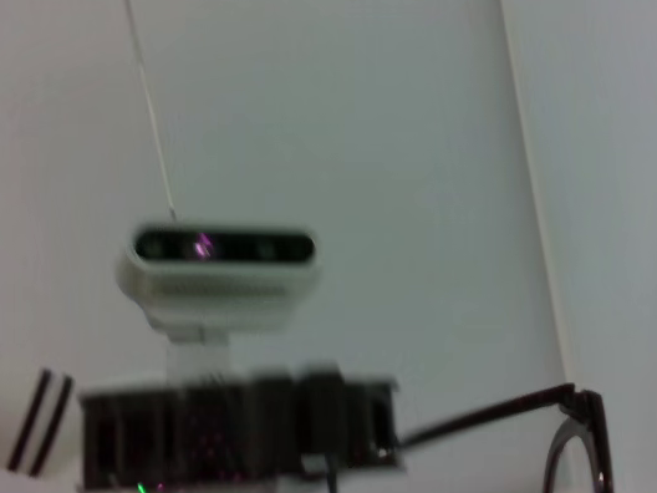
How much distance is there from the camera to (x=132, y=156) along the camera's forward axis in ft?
2.502

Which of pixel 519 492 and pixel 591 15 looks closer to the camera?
pixel 591 15

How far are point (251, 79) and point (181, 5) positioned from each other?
0.319 feet

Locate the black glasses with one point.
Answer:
(575,484)

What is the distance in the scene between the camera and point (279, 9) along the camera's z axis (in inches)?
30.79

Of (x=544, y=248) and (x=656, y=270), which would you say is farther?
(x=544, y=248)

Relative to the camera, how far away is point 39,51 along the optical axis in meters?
0.737

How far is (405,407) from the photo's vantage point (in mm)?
854

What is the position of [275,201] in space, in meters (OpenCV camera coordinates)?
(-0.056, -0.048, 0.798)

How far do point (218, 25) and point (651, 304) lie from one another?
495 millimetres

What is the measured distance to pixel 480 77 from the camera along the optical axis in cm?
83.6

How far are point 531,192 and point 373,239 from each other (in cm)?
18.8

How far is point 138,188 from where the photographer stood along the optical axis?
0.767 meters

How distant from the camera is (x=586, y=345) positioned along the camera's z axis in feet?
2.595

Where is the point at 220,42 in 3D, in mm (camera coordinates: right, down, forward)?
(-109, -206, 772)

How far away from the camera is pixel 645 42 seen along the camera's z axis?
611 millimetres

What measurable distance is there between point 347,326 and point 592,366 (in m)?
0.263
